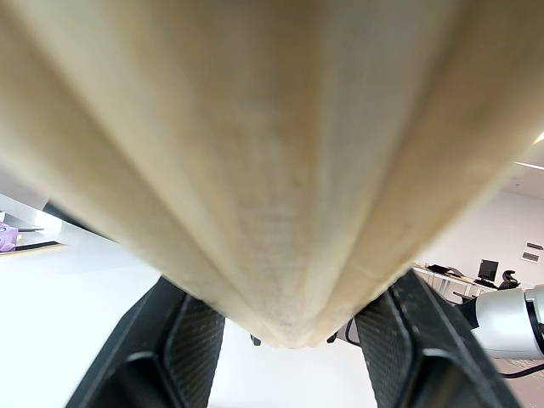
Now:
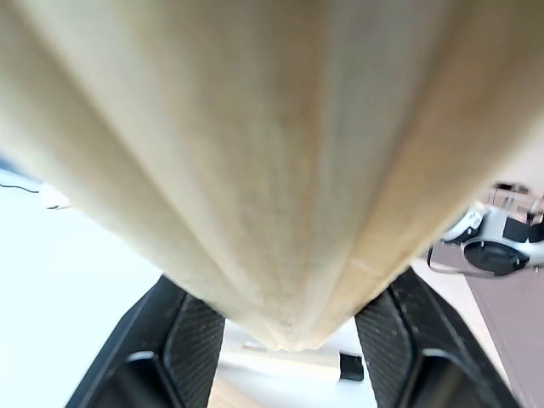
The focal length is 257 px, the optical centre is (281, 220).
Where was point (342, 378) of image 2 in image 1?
out of view
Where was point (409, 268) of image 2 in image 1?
on the gripper
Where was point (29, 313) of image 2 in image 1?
out of view
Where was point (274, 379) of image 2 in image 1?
out of view
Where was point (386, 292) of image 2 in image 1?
on the gripper
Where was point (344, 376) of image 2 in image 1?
out of view
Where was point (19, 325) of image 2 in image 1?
out of view
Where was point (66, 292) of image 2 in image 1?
out of view
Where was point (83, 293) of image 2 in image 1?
out of view
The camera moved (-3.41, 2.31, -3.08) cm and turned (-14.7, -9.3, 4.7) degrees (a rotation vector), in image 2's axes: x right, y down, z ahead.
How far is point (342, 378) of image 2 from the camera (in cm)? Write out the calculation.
Same point in image 1: out of view, so can't triangulate
Estimated depth ~ 29.6 cm
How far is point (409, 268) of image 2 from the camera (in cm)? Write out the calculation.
Same point in image 1: it moves with the camera, so can't triangulate
Estimated depth ~ 6.0 cm
